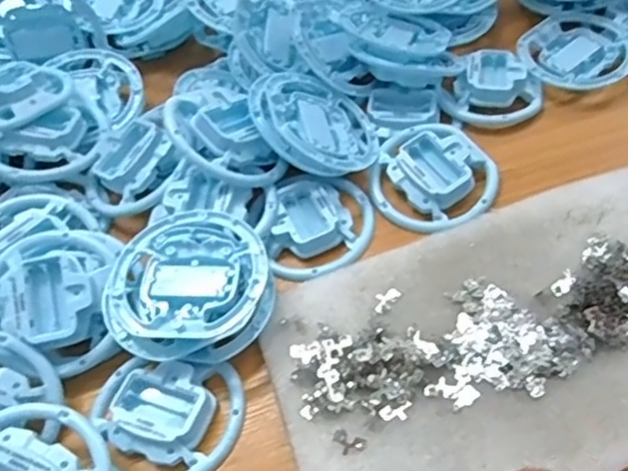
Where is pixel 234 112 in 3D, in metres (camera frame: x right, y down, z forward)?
(-0.063, -0.098, 0.516)

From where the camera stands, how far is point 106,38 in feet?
2.091

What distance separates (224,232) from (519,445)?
249 mm

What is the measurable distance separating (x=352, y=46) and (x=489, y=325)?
284 millimetres

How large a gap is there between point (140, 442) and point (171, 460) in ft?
0.078

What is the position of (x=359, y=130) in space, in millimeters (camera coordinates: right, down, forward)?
(41, -91, 548)

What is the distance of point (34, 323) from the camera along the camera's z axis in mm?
444

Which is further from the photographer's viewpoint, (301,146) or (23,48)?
(23,48)

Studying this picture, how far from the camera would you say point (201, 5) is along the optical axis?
0.603 metres

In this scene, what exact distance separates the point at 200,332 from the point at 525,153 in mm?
307

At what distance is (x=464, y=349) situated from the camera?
1.361 feet

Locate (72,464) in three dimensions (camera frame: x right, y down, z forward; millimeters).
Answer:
(-144, 138, 386)

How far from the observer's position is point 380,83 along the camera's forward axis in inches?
22.24

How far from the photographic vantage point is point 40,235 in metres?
0.476

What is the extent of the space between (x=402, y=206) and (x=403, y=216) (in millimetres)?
11

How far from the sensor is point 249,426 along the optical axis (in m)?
0.423

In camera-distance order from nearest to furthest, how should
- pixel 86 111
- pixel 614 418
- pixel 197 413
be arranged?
pixel 614 418
pixel 197 413
pixel 86 111

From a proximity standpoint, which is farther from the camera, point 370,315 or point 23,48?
point 23,48

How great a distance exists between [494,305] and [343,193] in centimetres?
16.1

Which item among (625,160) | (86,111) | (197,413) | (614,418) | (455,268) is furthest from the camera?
(86,111)

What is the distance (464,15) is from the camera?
0.597 metres

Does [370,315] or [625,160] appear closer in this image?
[370,315]

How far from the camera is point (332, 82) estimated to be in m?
0.555
